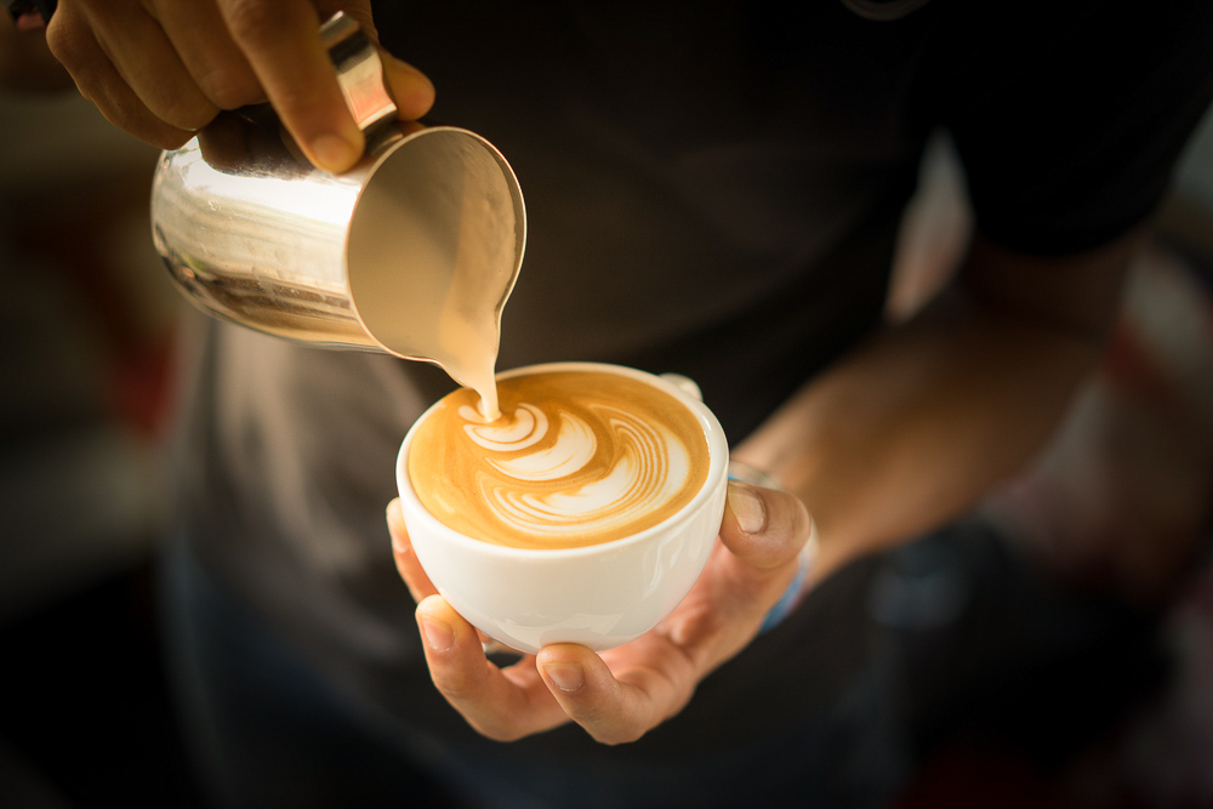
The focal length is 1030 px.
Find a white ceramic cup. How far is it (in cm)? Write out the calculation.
Location: (579, 574)
Edges: (440, 593), (722, 516)
Size in the image = √((722 - 440)² + (593 - 516)²) = 292 px
True size ≈ 8.7 cm
Distance = focal length · true size / size in the image = 1030 · 8.7 / 292 = 30.7 cm
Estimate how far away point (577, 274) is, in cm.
40.6
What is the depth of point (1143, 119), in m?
0.396
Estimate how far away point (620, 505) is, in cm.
32.6
